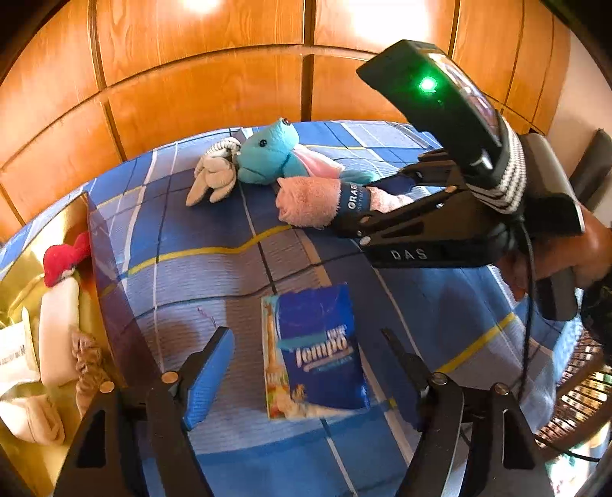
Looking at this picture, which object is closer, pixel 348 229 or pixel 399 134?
pixel 348 229

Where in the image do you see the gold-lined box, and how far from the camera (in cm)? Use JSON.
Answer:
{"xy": [111, 306], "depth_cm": 14.2}

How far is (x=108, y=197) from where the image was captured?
24.4cm

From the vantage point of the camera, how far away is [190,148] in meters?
0.311

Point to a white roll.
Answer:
[57, 329]

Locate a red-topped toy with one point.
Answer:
[65, 260]

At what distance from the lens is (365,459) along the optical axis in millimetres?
98

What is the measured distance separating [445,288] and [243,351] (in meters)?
0.165

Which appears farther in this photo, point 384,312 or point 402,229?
point 384,312

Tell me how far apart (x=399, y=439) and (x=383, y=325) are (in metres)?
0.079

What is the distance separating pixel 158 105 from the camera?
283 mm

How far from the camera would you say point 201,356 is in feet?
0.281

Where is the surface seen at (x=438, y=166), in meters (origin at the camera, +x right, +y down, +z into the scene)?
(0.100, -0.075, 0.143)

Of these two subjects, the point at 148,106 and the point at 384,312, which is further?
the point at 148,106

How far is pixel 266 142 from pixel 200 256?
0.123 metres

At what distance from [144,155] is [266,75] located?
0.260 meters

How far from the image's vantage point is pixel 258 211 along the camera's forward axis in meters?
0.217

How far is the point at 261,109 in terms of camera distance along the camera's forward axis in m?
0.372

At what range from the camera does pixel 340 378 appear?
0.104m

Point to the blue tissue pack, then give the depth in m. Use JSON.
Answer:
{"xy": [318, 352], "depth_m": 0.112}

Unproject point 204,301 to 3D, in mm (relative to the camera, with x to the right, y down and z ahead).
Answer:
(-72, 25, 157)
